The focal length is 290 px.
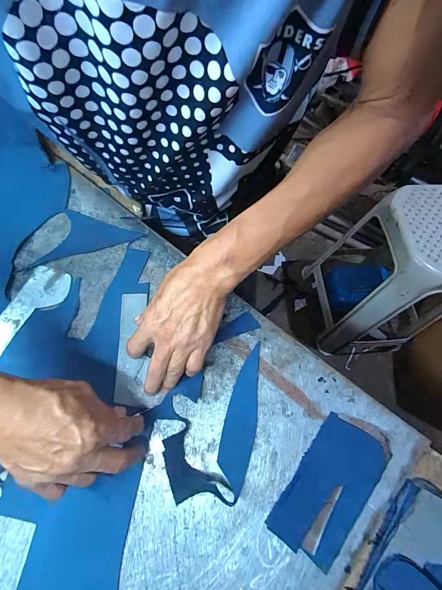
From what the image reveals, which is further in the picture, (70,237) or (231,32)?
(70,237)

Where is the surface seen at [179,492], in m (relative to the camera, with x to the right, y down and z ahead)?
(-0.045, 0.212, 0.315)

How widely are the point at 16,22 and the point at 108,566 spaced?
0.449 meters

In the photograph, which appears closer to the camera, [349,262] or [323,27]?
[323,27]

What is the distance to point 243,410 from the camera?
1.133 feet

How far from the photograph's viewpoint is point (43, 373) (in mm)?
346

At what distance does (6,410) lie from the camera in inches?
8.84

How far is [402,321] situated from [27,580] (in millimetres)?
1339

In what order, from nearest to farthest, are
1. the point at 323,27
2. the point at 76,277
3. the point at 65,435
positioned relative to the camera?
1. the point at 323,27
2. the point at 65,435
3. the point at 76,277

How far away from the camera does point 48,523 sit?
307mm

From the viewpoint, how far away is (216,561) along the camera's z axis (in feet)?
0.974

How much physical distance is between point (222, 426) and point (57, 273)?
293mm

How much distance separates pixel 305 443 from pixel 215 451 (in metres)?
0.103

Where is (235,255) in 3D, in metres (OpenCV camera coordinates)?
(0.014, -0.039, 0.285)

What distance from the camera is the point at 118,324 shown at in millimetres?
375

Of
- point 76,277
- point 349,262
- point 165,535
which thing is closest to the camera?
point 165,535

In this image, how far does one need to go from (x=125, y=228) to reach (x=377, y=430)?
1.341 ft

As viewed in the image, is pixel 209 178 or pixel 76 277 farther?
pixel 76 277

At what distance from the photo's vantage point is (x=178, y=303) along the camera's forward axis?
29.4cm

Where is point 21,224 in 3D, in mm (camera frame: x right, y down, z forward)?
(-287, -101, 420)

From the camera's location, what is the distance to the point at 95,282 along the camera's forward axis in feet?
1.293

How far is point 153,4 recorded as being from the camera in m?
0.167

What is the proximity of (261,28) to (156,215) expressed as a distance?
1.028 feet
